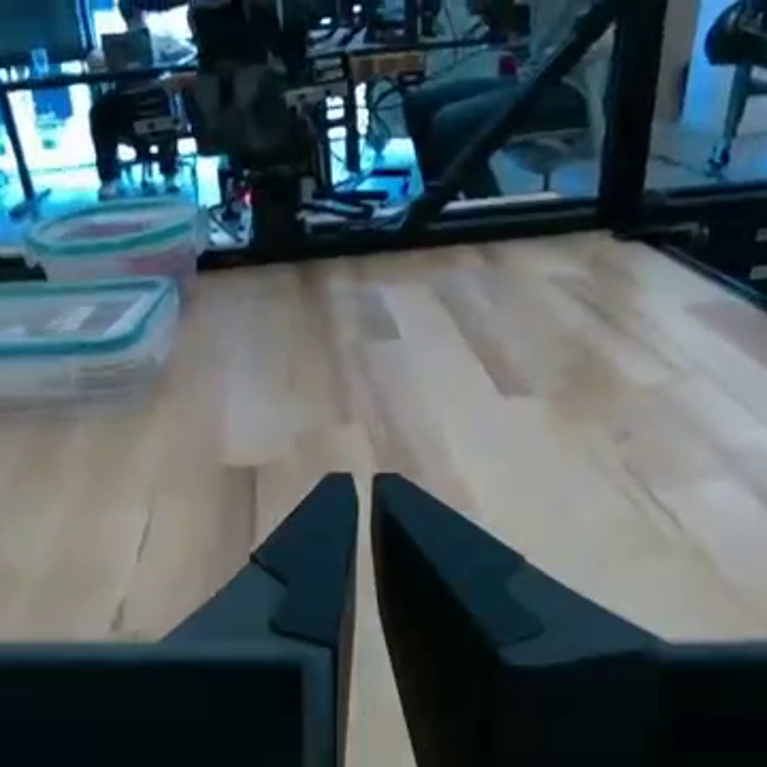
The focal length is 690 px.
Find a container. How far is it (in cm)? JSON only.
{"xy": [122, 237], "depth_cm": 68.2}
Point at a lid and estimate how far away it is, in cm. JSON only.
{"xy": [13, 318], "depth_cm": 54.8}
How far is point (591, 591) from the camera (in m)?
0.299
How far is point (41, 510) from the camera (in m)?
0.388
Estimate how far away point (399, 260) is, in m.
0.727
